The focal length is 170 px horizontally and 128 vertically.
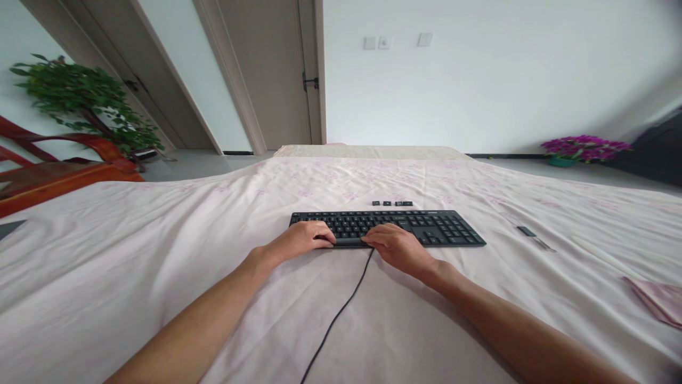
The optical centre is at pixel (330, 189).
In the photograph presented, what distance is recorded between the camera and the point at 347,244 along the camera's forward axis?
36.4 centimetres

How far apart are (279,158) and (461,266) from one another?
2.664 ft

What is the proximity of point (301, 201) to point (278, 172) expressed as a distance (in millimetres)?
267

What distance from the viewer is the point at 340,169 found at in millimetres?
702

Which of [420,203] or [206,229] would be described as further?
[420,203]

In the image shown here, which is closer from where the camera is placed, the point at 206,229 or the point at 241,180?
the point at 206,229

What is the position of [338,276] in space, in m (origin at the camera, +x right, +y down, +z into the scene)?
(0.015, 0.212, 0.307)

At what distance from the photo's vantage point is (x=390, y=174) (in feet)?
2.201

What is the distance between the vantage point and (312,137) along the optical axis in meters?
2.049

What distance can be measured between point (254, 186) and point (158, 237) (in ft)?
0.962

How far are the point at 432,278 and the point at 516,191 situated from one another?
582 mm

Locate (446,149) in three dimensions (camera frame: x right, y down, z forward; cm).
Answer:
(65.8, -30.2, 93.9)

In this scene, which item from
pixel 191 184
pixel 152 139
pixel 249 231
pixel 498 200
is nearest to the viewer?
pixel 249 231

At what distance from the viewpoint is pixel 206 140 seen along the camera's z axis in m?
1.969

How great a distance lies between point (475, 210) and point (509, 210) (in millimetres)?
96

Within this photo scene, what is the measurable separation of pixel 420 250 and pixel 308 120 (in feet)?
6.633

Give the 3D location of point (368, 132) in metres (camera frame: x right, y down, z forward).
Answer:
(0.439, -0.858, 1.874)

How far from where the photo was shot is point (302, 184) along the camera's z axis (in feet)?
1.967

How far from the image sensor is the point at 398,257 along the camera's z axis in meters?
0.278

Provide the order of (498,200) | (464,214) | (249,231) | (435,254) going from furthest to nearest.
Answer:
(498,200) → (464,214) → (249,231) → (435,254)

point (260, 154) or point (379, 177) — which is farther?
point (260, 154)

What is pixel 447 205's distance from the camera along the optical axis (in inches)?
19.20

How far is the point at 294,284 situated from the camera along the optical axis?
0.299 metres
